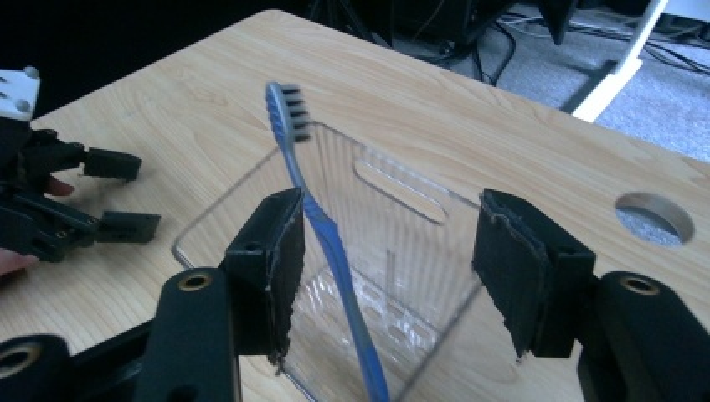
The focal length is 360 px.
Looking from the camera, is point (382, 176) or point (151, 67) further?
point (151, 67)

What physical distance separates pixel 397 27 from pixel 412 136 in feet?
4.802

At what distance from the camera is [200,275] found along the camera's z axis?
7.1 cm

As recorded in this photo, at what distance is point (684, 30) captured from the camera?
1.483 m

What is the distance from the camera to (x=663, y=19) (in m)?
1.524

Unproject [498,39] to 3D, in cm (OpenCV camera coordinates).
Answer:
(63.2, -71.0, 157.8)

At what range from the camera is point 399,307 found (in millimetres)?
234

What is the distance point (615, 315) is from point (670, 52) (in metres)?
1.881

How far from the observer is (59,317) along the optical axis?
9.78 inches

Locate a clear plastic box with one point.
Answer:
(402, 208)

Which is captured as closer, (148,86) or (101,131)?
(101,131)

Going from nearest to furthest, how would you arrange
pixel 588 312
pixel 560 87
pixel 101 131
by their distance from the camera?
pixel 588 312
pixel 101 131
pixel 560 87

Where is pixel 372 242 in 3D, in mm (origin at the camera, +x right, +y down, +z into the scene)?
(11, 23, 211)

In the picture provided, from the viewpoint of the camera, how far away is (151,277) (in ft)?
0.870

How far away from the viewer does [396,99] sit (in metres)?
0.382

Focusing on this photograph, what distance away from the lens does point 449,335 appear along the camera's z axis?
221 mm

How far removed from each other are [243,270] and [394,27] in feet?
5.720

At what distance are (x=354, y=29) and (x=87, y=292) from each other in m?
1.375
